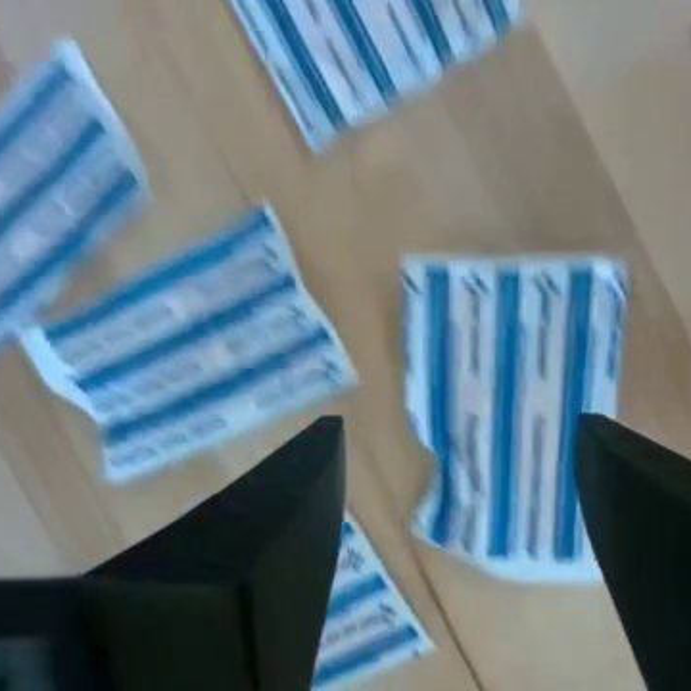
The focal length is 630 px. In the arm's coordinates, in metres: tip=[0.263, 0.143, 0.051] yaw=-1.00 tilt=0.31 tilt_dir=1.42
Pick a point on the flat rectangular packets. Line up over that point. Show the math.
Flat rectangular packets: pixel (515, 415)
Where the gripper would land: (508, 382)
Offset right in the image ≈ 0.003 m
Offset up in the image ≈ -0.009 m
Image right, in the arm's axes = (cos(yaw), sin(yaw)) = (cos(-1.00), sin(-1.00)) = (0.540, -0.841)
Image up, in the arm's axes = (-sin(yaw), cos(yaw)) = (0.841, 0.540)
Move = offset right × image right + offset up × image up = 0.003 × (0.540, -0.841) + (-0.009) × (0.841, 0.540) = (-0.006, -0.007) m
New position = tip + move = (0.263, 0.143) + (-0.006, -0.007) = (0.257, 0.136) m
Distance to move = √((-0.006)² + (-0.007)²) = 0.009 m
Lined up already (within 0.02 m)? 0.009 < 0.02, so yes
